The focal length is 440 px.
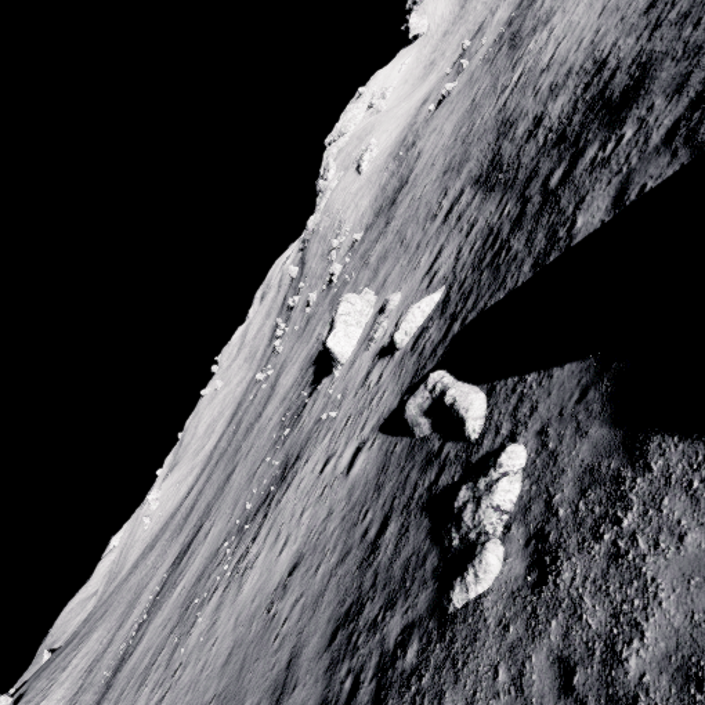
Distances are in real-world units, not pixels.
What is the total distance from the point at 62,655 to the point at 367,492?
83.3 metres

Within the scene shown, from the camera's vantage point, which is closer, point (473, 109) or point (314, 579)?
point (314, 579)

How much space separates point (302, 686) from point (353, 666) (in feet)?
7.96

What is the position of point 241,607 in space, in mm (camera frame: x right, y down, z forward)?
(-4747, 10888, 17953)

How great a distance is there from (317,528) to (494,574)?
33.3 feet

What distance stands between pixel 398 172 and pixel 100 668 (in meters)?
72.8

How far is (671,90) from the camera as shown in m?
11.2

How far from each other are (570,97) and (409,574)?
1940cm

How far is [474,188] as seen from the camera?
82.3ft

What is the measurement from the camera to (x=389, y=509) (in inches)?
460

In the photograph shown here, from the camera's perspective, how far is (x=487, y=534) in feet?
24.0

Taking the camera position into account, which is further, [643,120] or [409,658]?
[643,120]

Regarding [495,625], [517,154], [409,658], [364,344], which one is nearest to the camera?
[495,625]

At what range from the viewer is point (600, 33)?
2063cm

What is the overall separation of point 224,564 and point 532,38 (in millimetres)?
41873

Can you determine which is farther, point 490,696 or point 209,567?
point 209,567

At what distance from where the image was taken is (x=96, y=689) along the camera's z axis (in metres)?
38.0

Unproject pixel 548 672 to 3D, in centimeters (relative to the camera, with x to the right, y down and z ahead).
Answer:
(234, 384, 513)

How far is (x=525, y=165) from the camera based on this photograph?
61.9ft

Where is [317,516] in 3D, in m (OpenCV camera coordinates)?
(-1.37, 6.33, 16.57)

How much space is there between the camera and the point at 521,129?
23372mm

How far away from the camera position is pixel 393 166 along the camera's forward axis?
77269 mm

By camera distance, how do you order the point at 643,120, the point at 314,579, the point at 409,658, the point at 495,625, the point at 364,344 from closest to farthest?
the point at 495,625
the point at 409,658
the point at 643,120
the point at 314,579
the point at 364,344
